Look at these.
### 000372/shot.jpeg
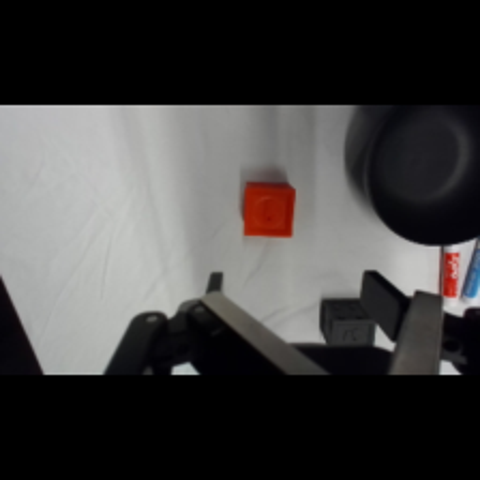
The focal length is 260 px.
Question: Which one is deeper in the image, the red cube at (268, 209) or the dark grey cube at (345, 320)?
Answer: The dark grey cube

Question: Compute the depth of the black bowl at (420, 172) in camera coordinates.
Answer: Roughly 31.8 cm

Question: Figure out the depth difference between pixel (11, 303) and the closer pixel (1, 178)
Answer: Roughly 5.7 cm

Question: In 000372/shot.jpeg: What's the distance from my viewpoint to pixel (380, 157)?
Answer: Roughly 31.3 cm

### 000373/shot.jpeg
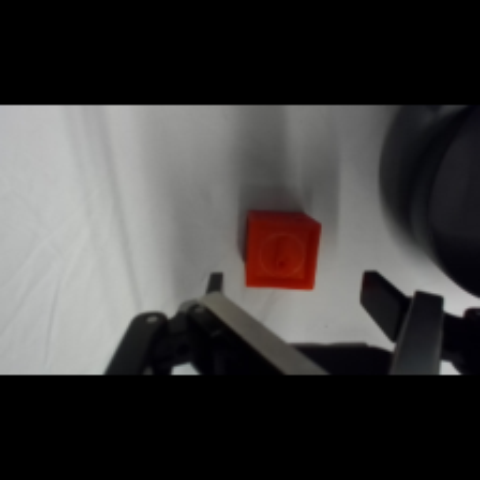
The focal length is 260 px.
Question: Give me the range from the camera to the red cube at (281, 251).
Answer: Roughly 20.3 cm

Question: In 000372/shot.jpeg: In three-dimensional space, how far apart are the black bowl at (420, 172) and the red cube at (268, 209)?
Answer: Roughly 19.8 cm

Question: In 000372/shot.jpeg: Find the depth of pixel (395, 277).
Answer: Roughly 36.5 cm

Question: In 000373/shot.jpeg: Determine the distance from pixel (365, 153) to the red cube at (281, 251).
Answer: Roughly 12.2 cm

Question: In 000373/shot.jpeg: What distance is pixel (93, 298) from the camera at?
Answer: Roughly 26.4 cm

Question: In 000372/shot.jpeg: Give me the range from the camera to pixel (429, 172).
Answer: Roughly 31.8 cm

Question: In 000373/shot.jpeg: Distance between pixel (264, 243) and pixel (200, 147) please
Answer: Roughly 10.5 cm

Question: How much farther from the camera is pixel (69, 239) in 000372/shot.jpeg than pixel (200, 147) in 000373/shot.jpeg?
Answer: 13.1 cm

